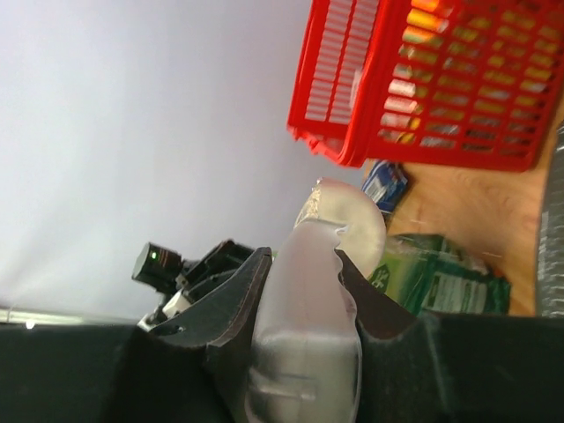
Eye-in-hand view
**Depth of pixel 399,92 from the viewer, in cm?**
37.9 cm

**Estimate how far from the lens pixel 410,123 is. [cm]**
38.2 cm

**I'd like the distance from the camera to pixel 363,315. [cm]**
8.4 cm

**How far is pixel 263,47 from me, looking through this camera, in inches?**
35.4 in

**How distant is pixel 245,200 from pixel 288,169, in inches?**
5.6 in

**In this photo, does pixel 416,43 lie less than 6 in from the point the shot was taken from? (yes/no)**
no

